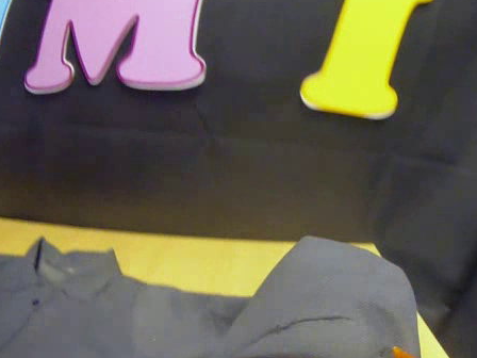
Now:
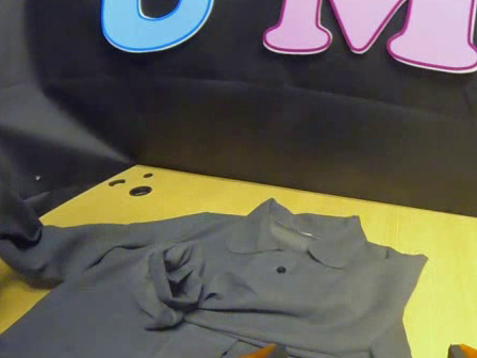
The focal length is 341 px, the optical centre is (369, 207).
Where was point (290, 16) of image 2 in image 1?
[43, 55]
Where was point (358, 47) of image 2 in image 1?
[93, 77]
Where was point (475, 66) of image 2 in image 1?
[199, 76]
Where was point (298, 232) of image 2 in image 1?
[60, 268]
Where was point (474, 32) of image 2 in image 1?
[197, 41]
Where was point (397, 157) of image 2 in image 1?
[148, 184]
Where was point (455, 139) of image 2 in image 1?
[196, 158]
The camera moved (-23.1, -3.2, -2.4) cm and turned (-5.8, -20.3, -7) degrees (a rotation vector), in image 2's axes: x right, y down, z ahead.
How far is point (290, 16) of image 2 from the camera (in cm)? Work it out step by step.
Match in image 1: (43, 55)
Lens distortion: too large to triangulate
Depth ≈ 46.5 cm
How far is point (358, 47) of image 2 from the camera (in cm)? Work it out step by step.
Match in image 1: (93, 77)
Lens distortion: too large to triangulate
Depth ≈ 49.0 cm
